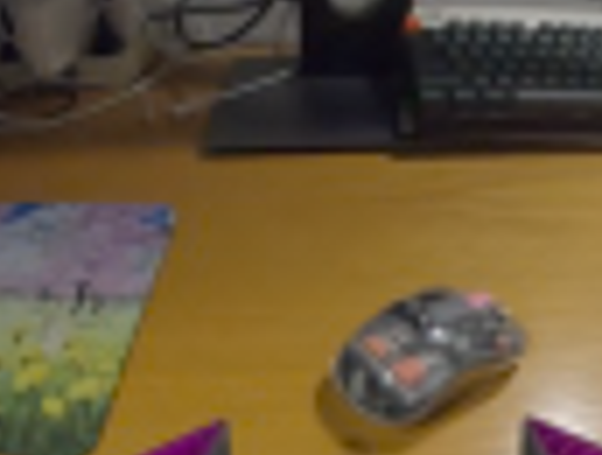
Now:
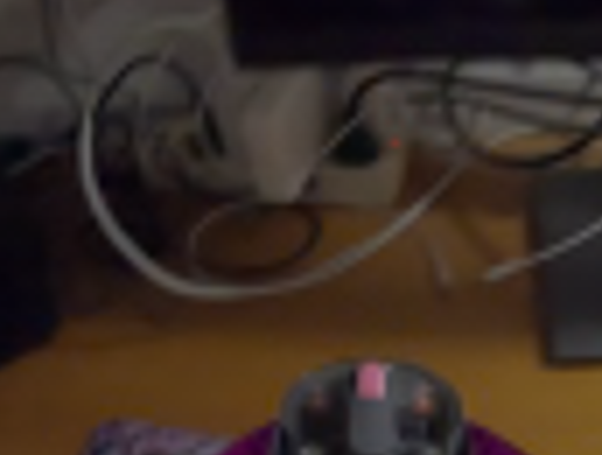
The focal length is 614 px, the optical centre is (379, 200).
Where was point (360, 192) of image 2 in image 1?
[106, 75]
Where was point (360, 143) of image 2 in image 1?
[109, 38]
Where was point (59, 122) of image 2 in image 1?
out of view
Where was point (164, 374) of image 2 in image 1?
out of view
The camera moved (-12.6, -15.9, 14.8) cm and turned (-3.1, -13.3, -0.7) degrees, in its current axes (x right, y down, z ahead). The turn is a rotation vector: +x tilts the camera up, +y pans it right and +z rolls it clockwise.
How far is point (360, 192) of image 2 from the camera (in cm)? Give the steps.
In image 1: (106, 75)
Lens distortion: too large to triangulate
Depth ≈ 48.2 cm
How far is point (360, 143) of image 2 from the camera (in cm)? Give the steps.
In image 1: (109, 38)
Lens distortion: too large to triangulate
Depth ≈ 48.6 cm
